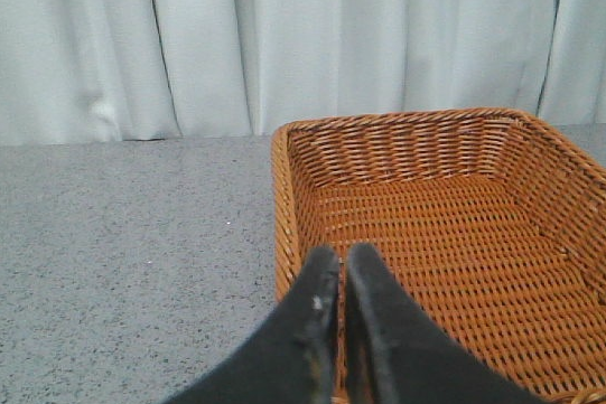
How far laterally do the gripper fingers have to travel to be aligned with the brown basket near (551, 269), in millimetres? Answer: Right by 151 mm
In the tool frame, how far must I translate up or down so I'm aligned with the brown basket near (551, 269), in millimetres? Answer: Down by 137 mm
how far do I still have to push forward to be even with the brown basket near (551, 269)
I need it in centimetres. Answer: 23 cm
